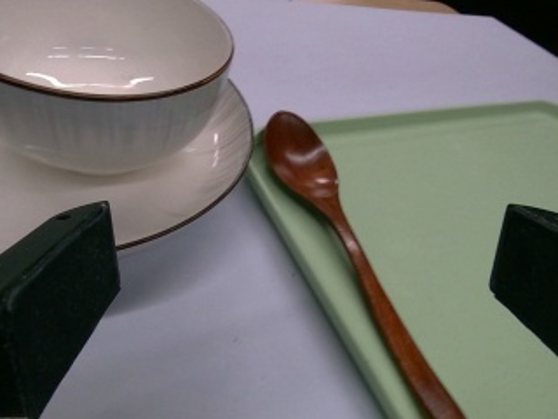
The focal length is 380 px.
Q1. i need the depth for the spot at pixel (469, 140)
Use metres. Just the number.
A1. 0.320

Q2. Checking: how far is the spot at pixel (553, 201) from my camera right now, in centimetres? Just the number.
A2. 29.4

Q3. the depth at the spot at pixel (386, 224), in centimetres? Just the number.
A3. 22.7

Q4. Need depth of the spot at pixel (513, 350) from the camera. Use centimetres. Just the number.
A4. 19.2

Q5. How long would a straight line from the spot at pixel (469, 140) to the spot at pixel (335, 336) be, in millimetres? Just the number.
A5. 230

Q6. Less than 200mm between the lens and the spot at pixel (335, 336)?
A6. Yes.

